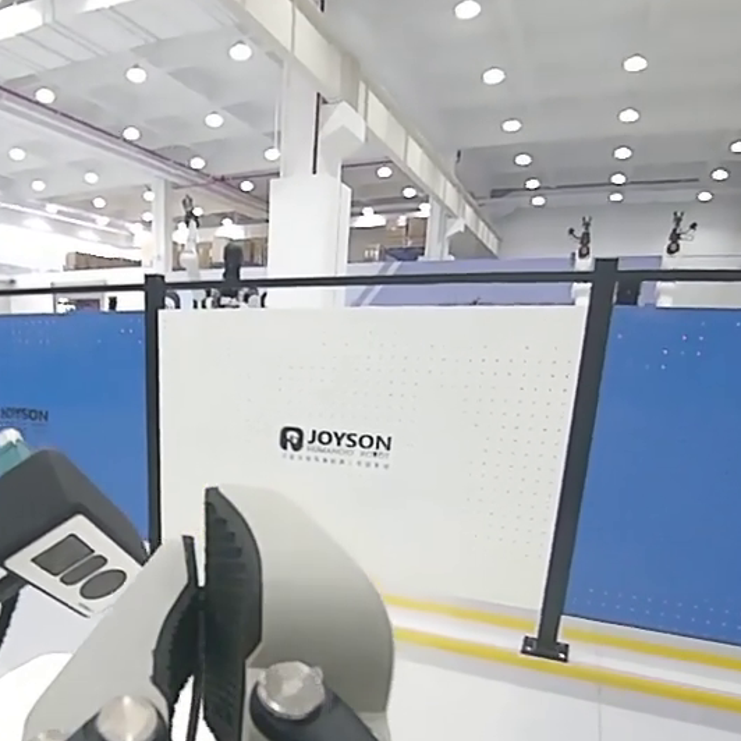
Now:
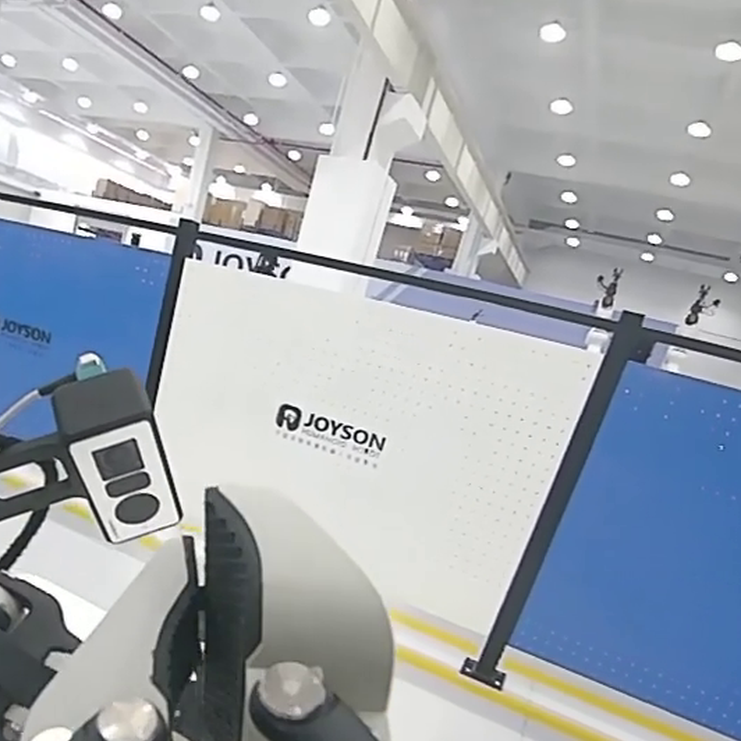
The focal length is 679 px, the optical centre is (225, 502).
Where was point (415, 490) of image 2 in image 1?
[435, 482]
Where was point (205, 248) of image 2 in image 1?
[181, 295]
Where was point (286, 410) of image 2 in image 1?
[287, 432]
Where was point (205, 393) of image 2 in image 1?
[206, 434]
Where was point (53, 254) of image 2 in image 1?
[36, 335]
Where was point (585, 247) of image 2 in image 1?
[552, 203]
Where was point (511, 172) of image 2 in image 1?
[460, 149]
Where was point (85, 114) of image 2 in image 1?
[42, 197]
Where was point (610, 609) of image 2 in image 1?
[659, 556]
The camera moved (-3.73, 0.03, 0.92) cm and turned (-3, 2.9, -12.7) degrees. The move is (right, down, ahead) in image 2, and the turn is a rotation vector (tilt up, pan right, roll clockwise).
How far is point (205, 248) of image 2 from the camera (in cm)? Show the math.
In image 1: (181, 295)
Lens distortion: small
Corrected for the turn = (181, 295) rotated by (3, -2.9, 12.7) degrees = (197, 247)
Parallax in x = 197 - 205 = -8 px, too small to triangulate
Depth by eye ~ 209.8 cm
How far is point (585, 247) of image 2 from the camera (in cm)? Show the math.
In image 1: (552, 203)
Lens distortion: too large to triangulate
Depth by eye ~ 650.5 cm
